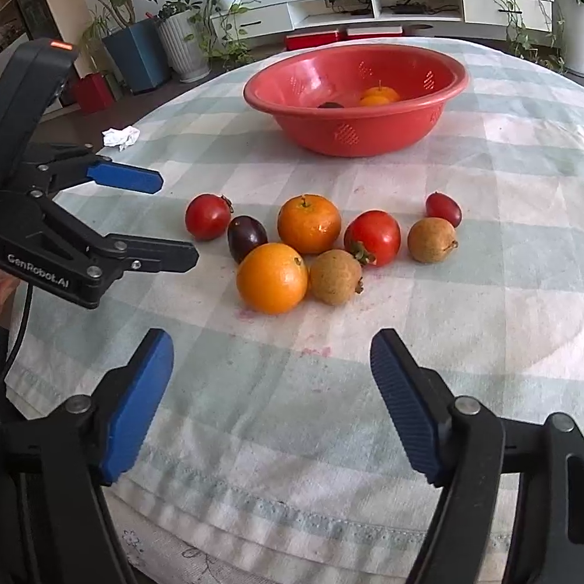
Which is farther out, the red tomato at (373, 235) or the white tissue?
Answer: The white tissue is the farther one.
Does the red tomato at (373, 235) stretch wider than 0.6 in? (yes/no)
Answer: Yes.
Find the depth of the red perforated bowl. (Unit: inches)
Answer: It's about 13.3 in away.
